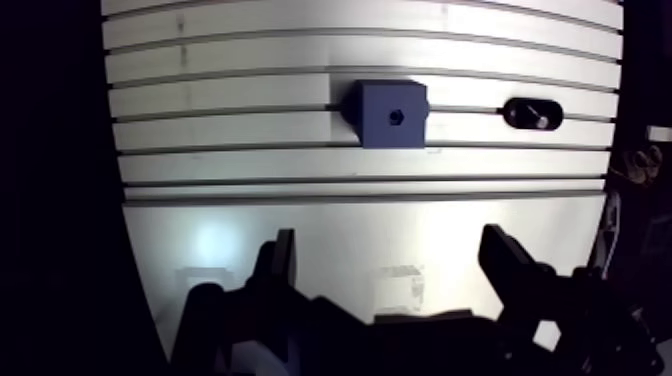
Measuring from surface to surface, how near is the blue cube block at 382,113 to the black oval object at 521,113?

14.2 cm

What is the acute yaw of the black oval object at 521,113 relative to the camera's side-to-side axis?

3 deg

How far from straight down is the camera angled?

19 deg

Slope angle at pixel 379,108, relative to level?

0 deg

